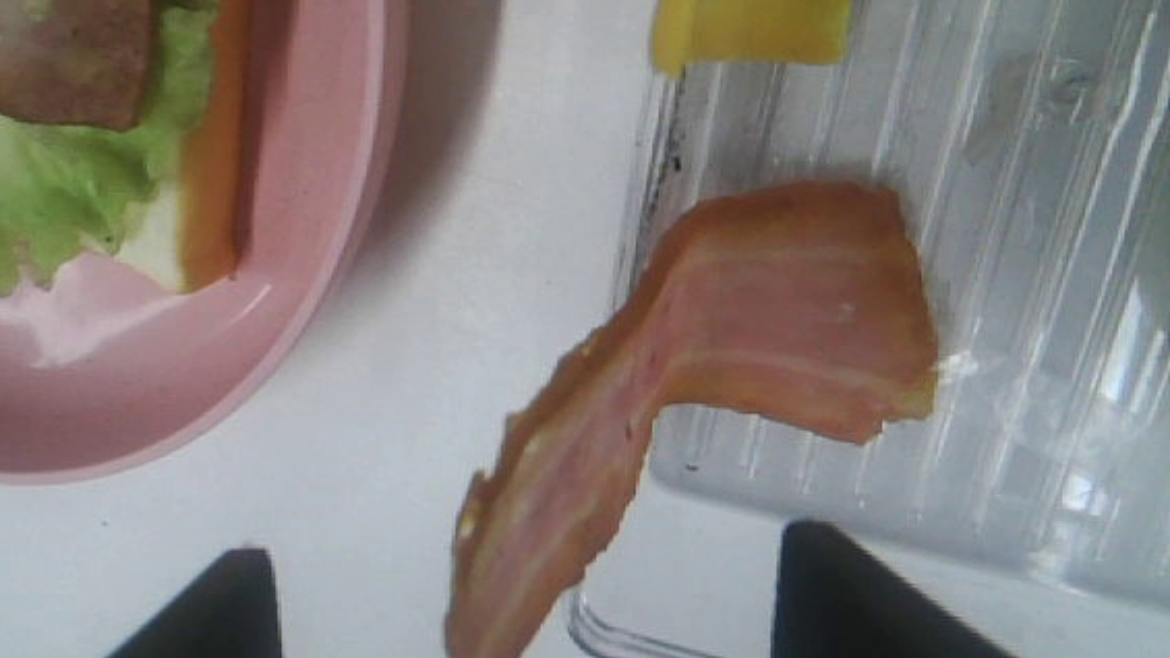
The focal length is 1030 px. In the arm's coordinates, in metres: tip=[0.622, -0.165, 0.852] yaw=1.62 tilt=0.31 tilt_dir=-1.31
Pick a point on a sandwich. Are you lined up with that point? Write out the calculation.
Sandwich: pixel (48, 32)
Where the gripper would land: (545, 531)
Error right in the picture ≈ -0.110 m
Error up in the picture ≈ 0.049 m
Picture right, in the arm's axes = (cos(yaw), sin(yaw)) = (cos(1.62), sin(1.62)) = (-0.049, 0.999)
Picture up, in the arm's axes = (-sin(yaw), cos(yaw)) = (-0.999, -0.049)
Move = error right × picture right + error up × picture up = -0.110 × (-0.049, 0.999) + 0.049 × (-0.999, -0.049) = (-0.044, -0.112) m
Target = tip + move = (0.622, -0.165) + (-0.044, -0.112) = (0.578, -0.277) m
Length of the move = √((-0.044)² + (-0.112)²) = 0.120 m
Lined up (within 0.02 m)? 0.120 ≥ 0.02, so no
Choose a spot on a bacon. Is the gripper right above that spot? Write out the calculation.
Bacon: pixel (777, 305)
Where the gripper would land: (545, 531)
Error right in the picture ≈ 0.025 m
Error up in the picture ≈ 0.006 m
Picture right, in the arm's axes = (cos(yaw), sin(yaw)) = (cos(1.62), sin(1.62)) = (-0.049, 0.999)
Picture up, in the arm's axes = (-sin(yaw), cos(yaw)) = (-0.999, -0.049)
Move = error right × picture right + error up × picture up = 0.025 × (-0.049, 0.999) + 0.006 × (-0.999, -0.049) = (-0.007, 0.025) m
Target = tip + move = (0.622, -0.165) + (-0.007, 0.025) = (0.615, -0.140) m
Length of the move = √((-0.007)² + 0.025²) = 0.026 m
Lined up (within 0.02 m)? 0.026 ≥ 0.02, so no
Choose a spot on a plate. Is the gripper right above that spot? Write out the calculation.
Plate: pixel (85, 377)
Where the gripper would land: (545, 531)
Error right in the picture ≈ -0.128 m
Error up in the picture ≈ -0.031 m, ignoring height (the point only appears above the landing spot because of the viewpoint)
Picture right, in the arm's axes = (cos(yaw), sin(yaw)) = (cos(1.62), sin(1.62)) = (-0.049, 0.999)
Picture up, in the arm's axes = (-sin(yaw), cos(yaw)) = (-0.999, -0.049)
Move = error right × picture right + error up × picture up = -0.128 × (-0.049, 0.999) + (-0.031) × (-0.999, -0.049) = (0.037, -0.126) m
Target = tip + move = (0.622, -0.165) + (0.037, -0.126) = (0.659, -0.291) m
Length of the move = √(0.037² + (-0.126)²) = 0.131 m
Lined up (within 0.02 m)? 0.131 ≥ 0.02, so no
